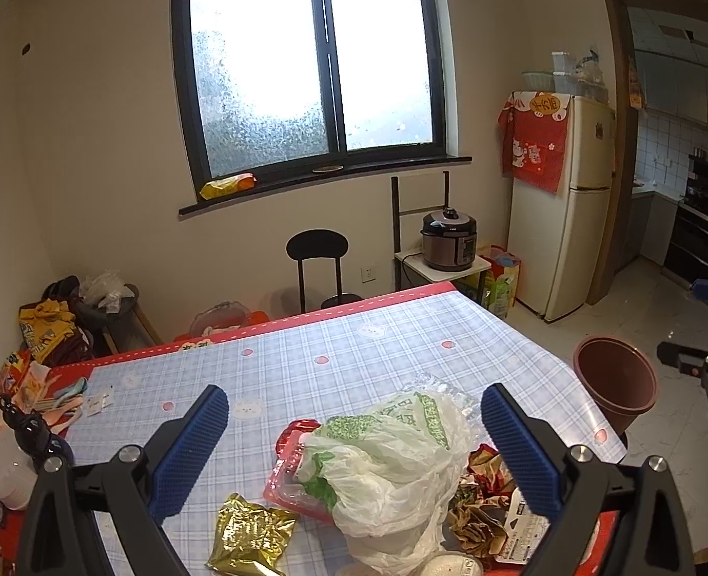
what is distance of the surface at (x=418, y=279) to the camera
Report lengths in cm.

178.7 cm or so.

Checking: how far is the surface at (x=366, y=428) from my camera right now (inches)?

About 12.1 in.

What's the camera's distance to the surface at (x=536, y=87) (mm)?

Maybe 1337 mm.

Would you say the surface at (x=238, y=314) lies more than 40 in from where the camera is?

yes

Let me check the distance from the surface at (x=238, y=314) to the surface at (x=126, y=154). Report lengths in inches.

Straight line: 38.5 in.

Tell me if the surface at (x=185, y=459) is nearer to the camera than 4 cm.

no

